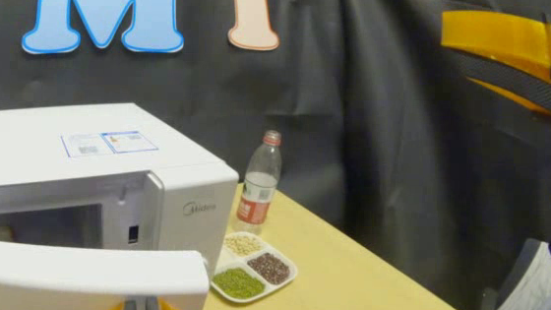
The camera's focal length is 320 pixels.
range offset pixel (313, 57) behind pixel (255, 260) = 40.2 cm
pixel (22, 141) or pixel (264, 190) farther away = pixel (264, 190)
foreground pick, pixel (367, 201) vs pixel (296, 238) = pixel (296, 238)
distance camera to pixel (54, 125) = 30.1 cm
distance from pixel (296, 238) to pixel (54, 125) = 52.9 cm
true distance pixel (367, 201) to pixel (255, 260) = 56.5 cm
